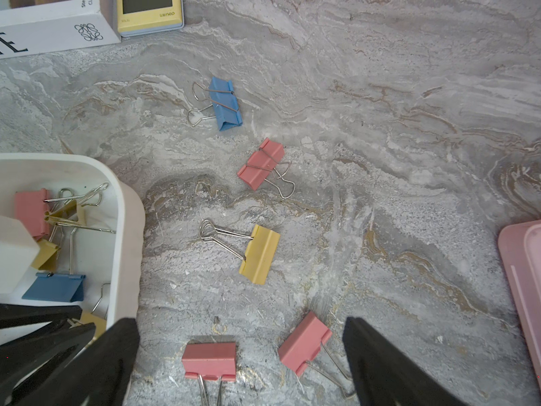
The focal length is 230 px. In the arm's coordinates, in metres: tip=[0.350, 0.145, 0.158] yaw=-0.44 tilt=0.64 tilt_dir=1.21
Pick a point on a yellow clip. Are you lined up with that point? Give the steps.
Yellow clip: pixel (261, 247)
Where the gripper would land if lowered vertically: (251, 280)
Error right in the picture ≈ 0.009 m
Error up in the picture ≈ 0.028 m
Picture right, in the arm's axes = (cos(yaw), sin(yaw)) = (cos(-0.44), sin(-0.44)) = (0.905, -0.426)
Picture up, in the arm's axes = (-sin(yaw), cos(yaw)) = (0.426, 0.905)
Move = error right * picture right + error up * picture up = 0.009 * (0.905, -0.426) + 0.028 * (0.426, 0.905) = (0.020, 0.022) m
Target = tip + move = (0.350, 0.145) + (0.020, 0.022) = (0.370, 0.167) m
Length of the move = sqrt(0.020^2 + 0.022^2) = 0.030 m
Lined up (within 0.02 m)? 0.030 >= 0.02, so no
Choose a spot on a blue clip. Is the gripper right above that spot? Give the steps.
Blue clip: pixel (53, 286)
Where the gripper would land if lowered vertically: (251, 280)
Error right in the picture ≈ -0.202 m
Error up in the picture ≈ -0.010 m
Picture right, in the arm's axes = (cos(yaw), sin(yaw)) = (cos(-0.44), sin(-0.44)) = (0.905, -0.426)
Picture up, in the arm's axes = (-sin(yaw), cos(yaw)) = (0.426, 0.905)
Move = error right * picture right + error up * picture up = -0.202 * (0.905, -0.426) + (-0.010) * (0.426, 0.905) = (-0.187, 0.077) m
Target = tip + move = (0.350, 0.145) + (-0.187, 0.077) = (0.163, 0.222) m
Length of the move = sqrt((-0.187)^2 + 0.077^2) = 0.202 m
Lined up (within 0.02 m)? 0.202 >= 0.02, so no
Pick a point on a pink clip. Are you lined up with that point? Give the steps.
Pink clip: pixel (31, 207)
Where the gripper would land if lowered vertically: (251, 280)
Error right in the picture ≈ -0.228 m
Error up in the picture ≈ 0.064 m
Picture right, in the arm's axes = (cos(yaw), sin(yaw)) = (cos(-0.44), sin(-0.44)) = (0.905, -0.426)
Picture up, in the arm's axes = (-sin(yaw), cos(yaw)) = (0.426, 0.905)
Move = error right * picture right + error up * picture up = -0.228 * (0.905, -0.426) + 0.064 * (0.426, 0.905) = (-0.179, 0.155) m
Target = tip + move = (0.350, 0.145) + (-0.179, 0.155) = (0.171, 0.300) m
Length of the move = sqrt((-0.179)^2 + 0.155^2) = 0.237 m
Lined up (within 0.02 m)? 0.237 >= 0.02, so no
